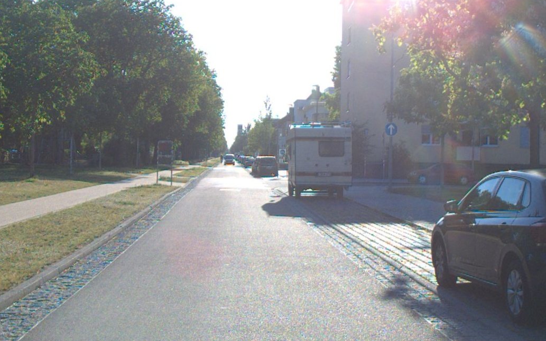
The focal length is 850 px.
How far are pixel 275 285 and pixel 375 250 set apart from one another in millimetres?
5175

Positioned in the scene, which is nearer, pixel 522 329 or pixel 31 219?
pixel 522 329

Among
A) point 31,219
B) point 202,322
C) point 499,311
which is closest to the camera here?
point 202,322

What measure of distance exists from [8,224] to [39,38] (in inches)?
745

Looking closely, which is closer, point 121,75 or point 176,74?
point 121,75

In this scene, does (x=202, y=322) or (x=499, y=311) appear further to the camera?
(x=499, y=311)

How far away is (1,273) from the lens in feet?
35.9

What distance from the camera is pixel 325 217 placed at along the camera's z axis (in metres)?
23.8

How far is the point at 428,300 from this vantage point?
9847mm

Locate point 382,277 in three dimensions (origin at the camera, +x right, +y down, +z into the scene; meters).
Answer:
(1.48, 1.38, 11.59)

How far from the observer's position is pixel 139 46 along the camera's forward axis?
2424 inches

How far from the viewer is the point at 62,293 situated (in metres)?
9.78

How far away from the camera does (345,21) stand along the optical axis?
76.3 m

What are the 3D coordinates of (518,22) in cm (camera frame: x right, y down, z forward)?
(425, -244, 1484)

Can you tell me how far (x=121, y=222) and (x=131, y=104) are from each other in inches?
1746

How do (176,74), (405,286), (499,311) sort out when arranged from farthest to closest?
1. (176,74)
2. (405,286)
3. (499,311)

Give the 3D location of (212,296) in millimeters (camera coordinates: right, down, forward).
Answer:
(-675, 1349, 9579)

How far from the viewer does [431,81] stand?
1421 inches

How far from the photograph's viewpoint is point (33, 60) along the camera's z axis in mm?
33716

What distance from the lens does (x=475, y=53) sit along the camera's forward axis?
54.1ft

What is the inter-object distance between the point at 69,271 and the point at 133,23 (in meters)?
52.6

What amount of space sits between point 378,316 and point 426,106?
26450 millimetres

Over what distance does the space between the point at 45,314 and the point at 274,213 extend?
16.4 meters
